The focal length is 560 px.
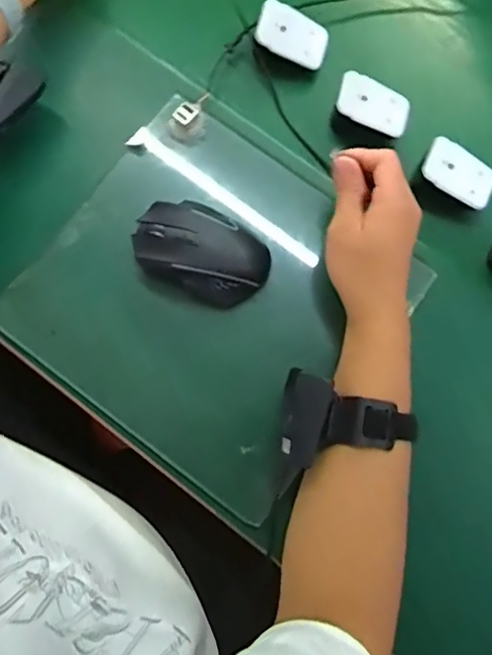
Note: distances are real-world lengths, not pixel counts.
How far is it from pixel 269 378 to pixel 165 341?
101mm

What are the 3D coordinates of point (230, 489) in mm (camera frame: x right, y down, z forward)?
(-13, 136, 474)

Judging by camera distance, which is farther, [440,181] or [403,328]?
[440,181]

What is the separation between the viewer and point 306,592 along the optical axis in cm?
41.0

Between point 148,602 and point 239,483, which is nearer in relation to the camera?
point 148,602

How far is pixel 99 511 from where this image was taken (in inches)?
19.70

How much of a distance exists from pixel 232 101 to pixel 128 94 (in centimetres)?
10.7

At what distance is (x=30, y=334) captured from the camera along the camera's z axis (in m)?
0.503

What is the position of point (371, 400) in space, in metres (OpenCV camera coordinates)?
(0.093, 0.054, 0.417)

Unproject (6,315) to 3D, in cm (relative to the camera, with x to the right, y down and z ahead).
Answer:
(-21.3, -1.1, 50.2)

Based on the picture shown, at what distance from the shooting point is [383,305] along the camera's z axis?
423 millimetres

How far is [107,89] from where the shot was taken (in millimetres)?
573

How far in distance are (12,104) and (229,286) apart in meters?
0.244

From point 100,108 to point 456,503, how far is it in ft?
2.654

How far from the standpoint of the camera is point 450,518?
0.921 m

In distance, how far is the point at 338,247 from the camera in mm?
443

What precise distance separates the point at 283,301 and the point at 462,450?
0.711 meters

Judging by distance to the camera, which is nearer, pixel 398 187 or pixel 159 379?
pixel 398 187

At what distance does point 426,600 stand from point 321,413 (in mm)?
500

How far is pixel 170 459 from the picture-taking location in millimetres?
484

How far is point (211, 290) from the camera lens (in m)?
0.491
